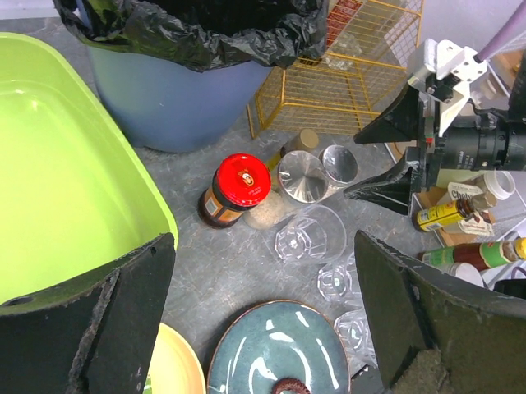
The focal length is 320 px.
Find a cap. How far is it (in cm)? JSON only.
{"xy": [243, 176], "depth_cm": 38.1}
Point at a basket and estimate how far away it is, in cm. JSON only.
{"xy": [334, 93], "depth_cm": 68.4}
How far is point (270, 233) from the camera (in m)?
0.52
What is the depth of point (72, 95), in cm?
41.6
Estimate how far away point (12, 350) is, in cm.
5.6
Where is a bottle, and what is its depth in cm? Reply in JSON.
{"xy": [446, 213], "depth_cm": 58.9}
